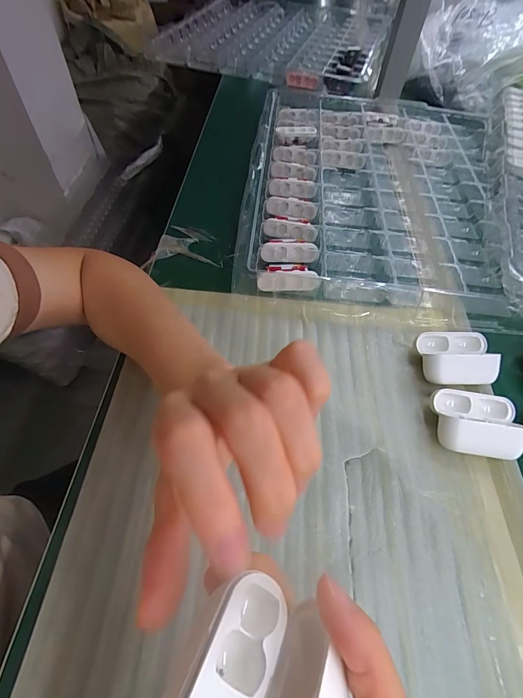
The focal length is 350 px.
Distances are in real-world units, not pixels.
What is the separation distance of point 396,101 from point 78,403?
3.917 feet

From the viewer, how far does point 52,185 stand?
1.035 meters

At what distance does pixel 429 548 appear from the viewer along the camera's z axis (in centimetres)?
23.8

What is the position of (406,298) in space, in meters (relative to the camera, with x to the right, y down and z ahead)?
(0.153, -0.053, 0.367)

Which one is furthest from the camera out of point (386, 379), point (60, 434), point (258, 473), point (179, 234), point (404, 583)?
point (60, 434)

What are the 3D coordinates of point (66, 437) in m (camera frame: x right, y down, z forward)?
(-0.665, 0.302, 1.186)

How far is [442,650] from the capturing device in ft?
0.686

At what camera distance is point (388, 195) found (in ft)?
1.535

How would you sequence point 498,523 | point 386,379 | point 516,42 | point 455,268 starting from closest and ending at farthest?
point 498,523
point 386,379
point 455,268
point 516,42

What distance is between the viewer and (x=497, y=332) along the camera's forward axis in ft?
1.162

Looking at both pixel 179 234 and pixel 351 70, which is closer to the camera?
pixel 179 234

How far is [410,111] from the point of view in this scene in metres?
0.612

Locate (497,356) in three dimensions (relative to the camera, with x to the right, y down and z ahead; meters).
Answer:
(0.204, 0.007, 0.301)

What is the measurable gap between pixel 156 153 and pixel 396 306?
1.367m

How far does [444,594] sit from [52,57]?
51.81 inches

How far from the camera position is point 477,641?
0.694 ft

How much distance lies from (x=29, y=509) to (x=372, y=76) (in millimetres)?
924

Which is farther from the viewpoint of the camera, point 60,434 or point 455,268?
point 60,434

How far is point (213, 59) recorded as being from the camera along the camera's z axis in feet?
2.468

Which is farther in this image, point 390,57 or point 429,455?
point 390,57

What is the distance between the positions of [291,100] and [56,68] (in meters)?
0.763

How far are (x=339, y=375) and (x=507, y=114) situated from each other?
0.571 meters

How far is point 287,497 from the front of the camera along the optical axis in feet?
0.336
